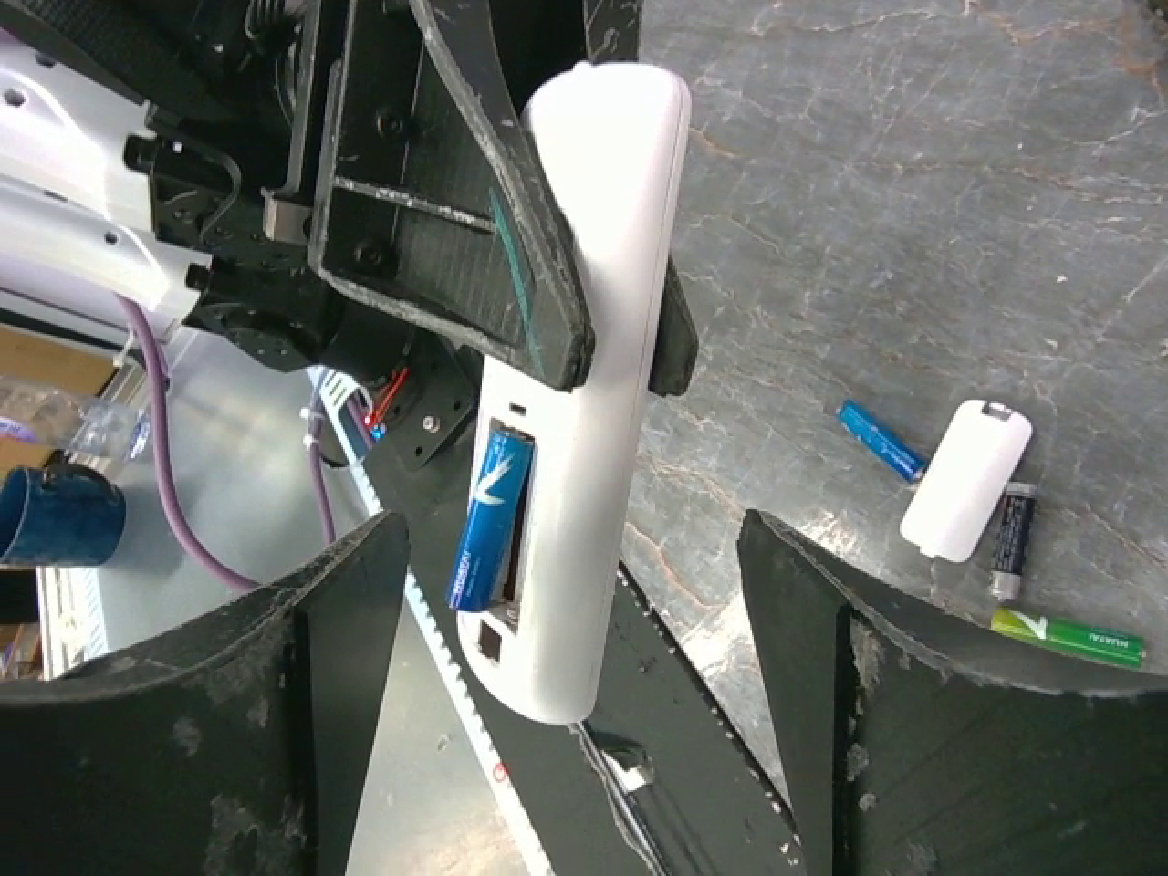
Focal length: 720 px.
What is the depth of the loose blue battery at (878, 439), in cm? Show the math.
True size ≈ 4.2 cm
Endpoints: (841, 407), (920, 475)
Size in pixels = √((920 − 841)² + (475 − 407)²) = 104 px
Depth = focal length × true size / size in pixels = 720 × 4.2 / 104 = 29.1 cm
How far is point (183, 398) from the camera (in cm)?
68.2
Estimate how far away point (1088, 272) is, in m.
0.267
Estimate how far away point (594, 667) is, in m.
0.160
